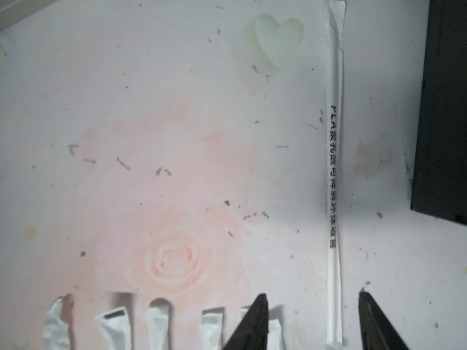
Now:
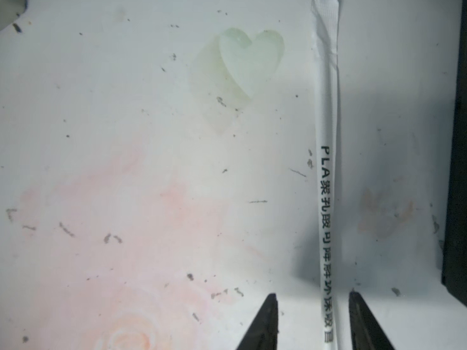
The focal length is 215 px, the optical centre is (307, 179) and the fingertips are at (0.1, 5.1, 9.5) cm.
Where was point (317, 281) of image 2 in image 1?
[325, 206]
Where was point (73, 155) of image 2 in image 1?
[130, 103]
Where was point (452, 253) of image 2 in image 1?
[417, 183]
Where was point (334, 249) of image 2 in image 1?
[338, 180]
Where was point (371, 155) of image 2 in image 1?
[365, 115]
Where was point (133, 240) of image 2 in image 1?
[180, 173]
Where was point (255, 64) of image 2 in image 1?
[282, 43]
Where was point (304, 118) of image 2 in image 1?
[318, 86]
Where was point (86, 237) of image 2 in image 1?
[140, 170]
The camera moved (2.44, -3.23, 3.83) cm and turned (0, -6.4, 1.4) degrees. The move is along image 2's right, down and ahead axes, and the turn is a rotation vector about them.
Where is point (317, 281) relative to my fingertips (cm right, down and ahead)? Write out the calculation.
Same point in image 1: (325, 206)
Lens distortion: small
Corrected for the turn = (325, 206) rotated by (0, 6.4, -1.4) degrees = (350, 206)
Disparity in y = 206 - 281 = -75 px
Pixels from centre = 206 - 179 = 27 px
Depth = (focal length · move down - pixels from centre · move ahead) / disparity = (215 · (-3.23) - 27 · 3.83) / (-75) = (-694.45 - 103.41) / (-75) = -797.86 / (-75) = 10.6 cm
Right of the camera ≈ 0.5 cm
Down from the camera ≈ 4.7 cm
Offset = (right, down, depth) - fingertips = (0.5, 4.7, 10.6) - (0.1, 5.1, 9.5) = (0.4, -0.4, 1.1) cm
Between the fingers? maybe
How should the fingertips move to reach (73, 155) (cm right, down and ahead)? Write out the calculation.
Same point in image 1: (130, 103)
Lens distortion: small
Corrected for the turn = (130, 103) rotated by (0, 6.4, -1.4) degrees = (165, 113)
Disparity in x = 165 - 73 = 92 px
Pixels from centre = 165 - 307 = -142 px
Depth = (focal length · move right - pixels from centre · move ahead) / disparity = (215 · 2.44 - (-142) · 3.83) / 92 = (524.6 - (-543.86)) / 92 = 1068.46 / 92 = 11.6 cm
Right of the camera = (x - centre x) · depth / focal length = (73 - 307) · 11.6 / 215 = -12.6 cm
Down from the camera = (y - centre y) · depth / focal length = (155 - 179) · 11.6 / 215 = -1.3 cm
Offset = (right, down, depth) - fingertips = (-12.6, -1.3, 11.6) - (0.1, 5.1, 9.5) = (-12.7, -6.4, 2.1) cm
Between the fingers? no
